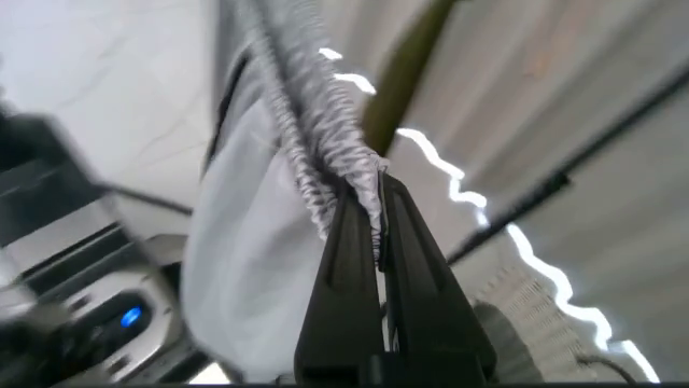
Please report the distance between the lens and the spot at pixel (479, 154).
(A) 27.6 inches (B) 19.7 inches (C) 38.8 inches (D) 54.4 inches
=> D
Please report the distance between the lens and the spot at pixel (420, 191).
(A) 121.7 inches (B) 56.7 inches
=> B
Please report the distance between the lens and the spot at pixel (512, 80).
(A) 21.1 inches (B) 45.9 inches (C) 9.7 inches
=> B
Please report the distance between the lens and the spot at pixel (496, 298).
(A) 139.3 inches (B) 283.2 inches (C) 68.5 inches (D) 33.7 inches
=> D
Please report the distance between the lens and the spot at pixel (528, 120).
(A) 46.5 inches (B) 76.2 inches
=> A
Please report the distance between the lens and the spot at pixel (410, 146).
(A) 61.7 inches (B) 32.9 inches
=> A
